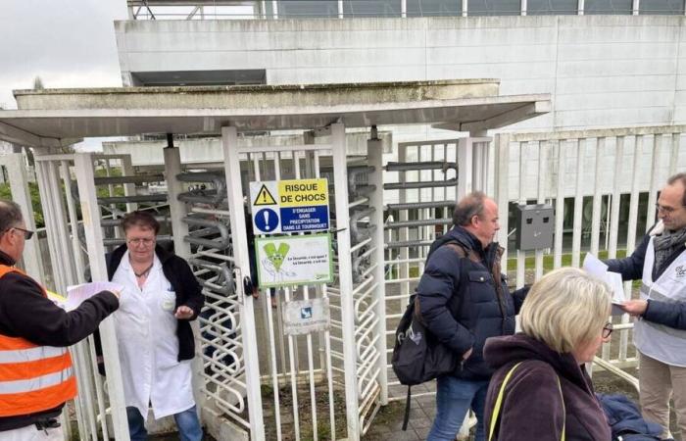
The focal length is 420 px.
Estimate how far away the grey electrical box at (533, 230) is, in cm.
310.5
